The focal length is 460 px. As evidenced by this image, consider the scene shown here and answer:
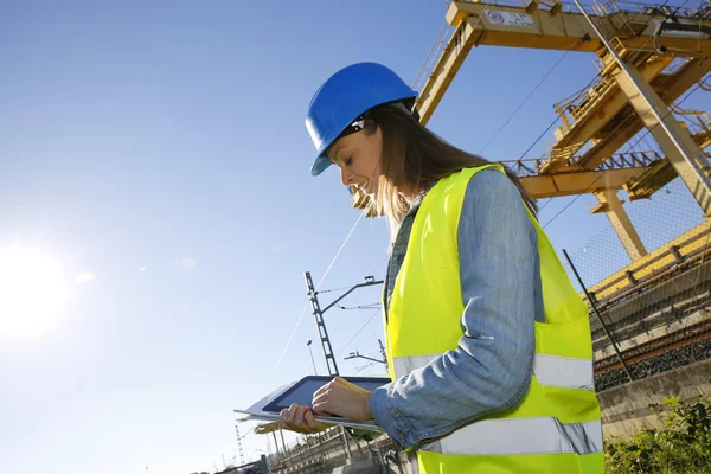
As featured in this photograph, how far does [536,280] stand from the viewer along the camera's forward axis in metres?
1.13

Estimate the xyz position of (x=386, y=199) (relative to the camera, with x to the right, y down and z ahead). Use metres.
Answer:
(0.10, -0.12, 1.47)

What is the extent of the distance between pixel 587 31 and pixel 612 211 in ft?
27.5

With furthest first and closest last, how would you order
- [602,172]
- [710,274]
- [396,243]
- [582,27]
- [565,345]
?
[602,172], [582,27], [710,274], [396,243], [565,345]

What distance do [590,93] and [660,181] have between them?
609cm

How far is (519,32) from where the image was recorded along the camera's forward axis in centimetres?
1202

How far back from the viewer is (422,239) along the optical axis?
3.72ft

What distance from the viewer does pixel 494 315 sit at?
3.05 feet

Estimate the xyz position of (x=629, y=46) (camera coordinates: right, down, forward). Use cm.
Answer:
(785, -544, 1312)

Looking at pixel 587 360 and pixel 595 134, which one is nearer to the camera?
pixel 587 360

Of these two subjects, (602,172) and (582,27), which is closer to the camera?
(582,27)

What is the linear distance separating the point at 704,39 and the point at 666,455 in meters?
14.4

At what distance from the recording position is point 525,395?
99 cm

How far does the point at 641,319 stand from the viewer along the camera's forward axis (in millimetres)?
10023

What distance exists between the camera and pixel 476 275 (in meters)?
0.98

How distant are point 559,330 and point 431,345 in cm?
29

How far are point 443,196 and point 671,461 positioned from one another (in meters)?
4.30

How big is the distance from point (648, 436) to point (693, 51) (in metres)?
13.7

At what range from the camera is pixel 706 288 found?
848 cm

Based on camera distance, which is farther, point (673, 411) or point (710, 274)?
point (710, 274)

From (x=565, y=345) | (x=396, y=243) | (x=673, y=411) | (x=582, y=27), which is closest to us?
(x=565, y=345)

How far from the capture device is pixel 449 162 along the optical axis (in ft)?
4.34

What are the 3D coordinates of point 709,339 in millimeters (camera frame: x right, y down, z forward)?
(5136, 1488, 6660)
